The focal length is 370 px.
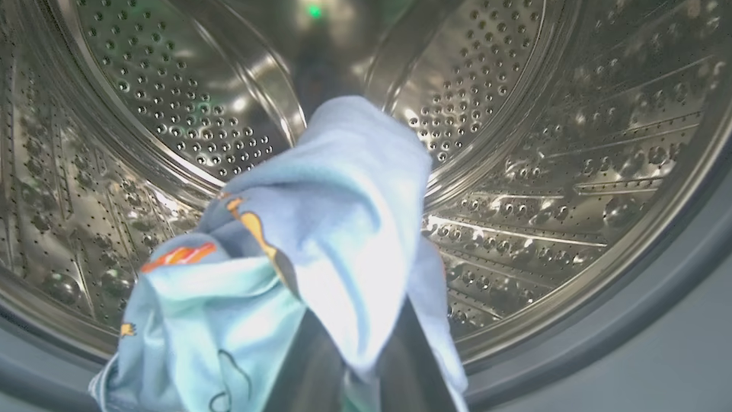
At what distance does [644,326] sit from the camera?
15.4 centimetres

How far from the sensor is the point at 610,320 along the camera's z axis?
167 mm

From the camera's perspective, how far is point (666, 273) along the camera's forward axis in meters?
0.15

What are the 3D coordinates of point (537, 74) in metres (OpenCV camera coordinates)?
(0.160, -0.122, 0.338)

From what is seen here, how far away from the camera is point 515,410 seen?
0.597 ft

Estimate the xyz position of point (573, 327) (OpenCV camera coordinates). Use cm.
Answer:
(10.1, 5.9, 18.1)

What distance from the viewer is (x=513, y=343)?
0.664 feet

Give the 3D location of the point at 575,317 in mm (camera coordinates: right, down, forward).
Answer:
(103, 55, 182)

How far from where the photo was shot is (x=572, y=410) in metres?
0.16

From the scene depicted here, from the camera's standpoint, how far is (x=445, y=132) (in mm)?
389

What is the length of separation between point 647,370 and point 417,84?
0.29 metres

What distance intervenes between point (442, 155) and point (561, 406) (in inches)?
10.69

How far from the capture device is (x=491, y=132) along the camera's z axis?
380mm

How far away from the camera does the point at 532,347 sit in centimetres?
19.3
